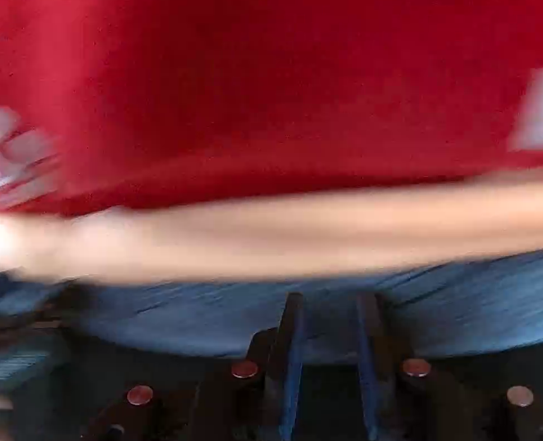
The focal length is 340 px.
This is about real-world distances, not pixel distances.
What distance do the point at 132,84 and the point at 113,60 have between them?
0.010 metres

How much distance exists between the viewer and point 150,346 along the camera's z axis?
0.163 metres

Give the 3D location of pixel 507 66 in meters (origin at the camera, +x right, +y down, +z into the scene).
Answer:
(0.052, -0.036, 0.059)

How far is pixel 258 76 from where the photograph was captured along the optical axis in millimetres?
83

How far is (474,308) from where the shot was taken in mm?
105

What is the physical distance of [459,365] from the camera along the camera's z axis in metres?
0.103

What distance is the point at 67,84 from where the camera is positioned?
0.095 meters

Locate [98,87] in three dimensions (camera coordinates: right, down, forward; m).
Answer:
(-0.058, -0.042, 0.095)

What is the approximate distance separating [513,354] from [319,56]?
119 mm

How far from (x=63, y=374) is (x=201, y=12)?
219mm

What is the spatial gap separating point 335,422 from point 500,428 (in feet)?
0.219

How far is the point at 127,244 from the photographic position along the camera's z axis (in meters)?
0.184

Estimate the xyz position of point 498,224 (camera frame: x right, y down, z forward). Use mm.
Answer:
(83, 2, 107)

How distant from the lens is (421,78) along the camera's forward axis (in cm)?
7.1

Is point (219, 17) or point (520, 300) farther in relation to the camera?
point (520, 300)

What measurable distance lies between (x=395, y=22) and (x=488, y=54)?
0.022 m

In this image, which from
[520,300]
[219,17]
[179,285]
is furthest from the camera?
[179,285]

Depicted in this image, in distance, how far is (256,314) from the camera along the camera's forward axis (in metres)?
0.140

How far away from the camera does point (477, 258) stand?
0.357ft

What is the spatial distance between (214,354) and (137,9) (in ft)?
0.445

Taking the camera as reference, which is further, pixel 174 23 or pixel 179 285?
pixel 179 285

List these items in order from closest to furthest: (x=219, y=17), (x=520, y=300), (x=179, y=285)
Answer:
(x=219, y=17) → (x=520, y=300) → (x=179, y=285)

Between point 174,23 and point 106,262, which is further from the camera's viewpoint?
point 106,262
